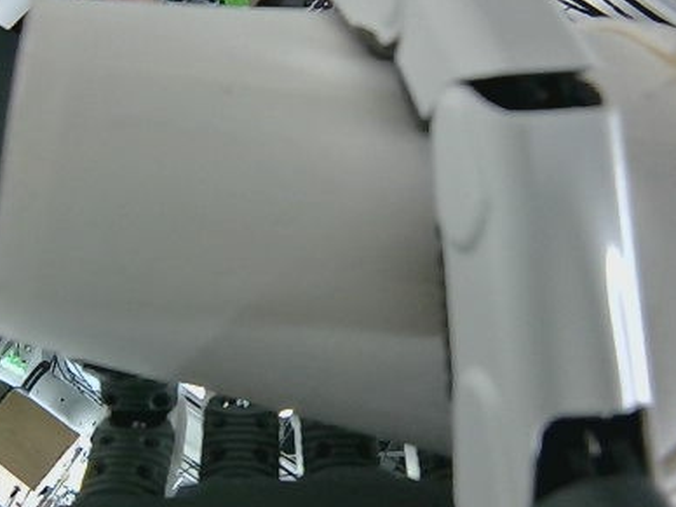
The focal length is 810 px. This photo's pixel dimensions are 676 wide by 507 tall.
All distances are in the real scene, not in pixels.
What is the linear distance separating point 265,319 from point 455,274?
3.1 centimetres

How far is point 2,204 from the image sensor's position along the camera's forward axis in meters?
0.11

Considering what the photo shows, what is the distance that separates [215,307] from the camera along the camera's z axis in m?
0.11

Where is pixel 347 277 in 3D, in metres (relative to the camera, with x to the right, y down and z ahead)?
(0.001, 0.003, 0.110)

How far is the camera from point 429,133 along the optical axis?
110 mm

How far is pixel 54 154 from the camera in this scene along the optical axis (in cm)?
11.0

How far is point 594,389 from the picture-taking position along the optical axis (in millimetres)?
80

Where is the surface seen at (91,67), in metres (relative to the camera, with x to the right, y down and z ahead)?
(-0.035, -0.027, 0.114)

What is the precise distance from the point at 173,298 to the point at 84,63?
37 millimetres

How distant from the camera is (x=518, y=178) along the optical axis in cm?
8.4

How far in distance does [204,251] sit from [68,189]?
21 millimetres

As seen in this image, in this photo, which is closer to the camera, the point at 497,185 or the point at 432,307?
the point at 497,185

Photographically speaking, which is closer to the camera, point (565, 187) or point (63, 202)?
point (565, 187)

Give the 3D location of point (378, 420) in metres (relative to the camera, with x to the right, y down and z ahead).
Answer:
(0.006, 0.026, 0.127)

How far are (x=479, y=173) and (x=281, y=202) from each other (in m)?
0.03

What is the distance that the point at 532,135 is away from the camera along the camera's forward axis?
8.5 cm

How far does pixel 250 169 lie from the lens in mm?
110

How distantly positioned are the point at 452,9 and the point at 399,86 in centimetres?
1.7

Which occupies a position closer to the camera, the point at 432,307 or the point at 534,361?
the point at 534,361

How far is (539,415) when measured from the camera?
8.0 centimetres

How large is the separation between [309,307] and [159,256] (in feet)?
0.07
